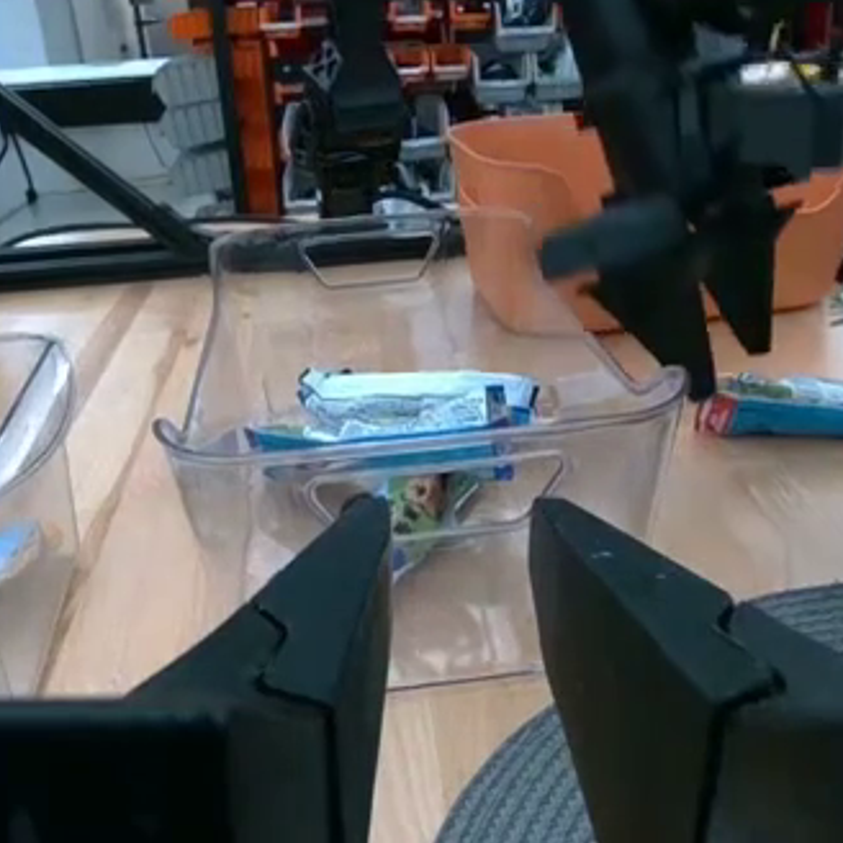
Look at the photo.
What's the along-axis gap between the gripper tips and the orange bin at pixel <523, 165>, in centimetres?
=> 40.2 cm or so.
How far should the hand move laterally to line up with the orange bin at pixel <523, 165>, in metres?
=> It comes to 0.070 m right.
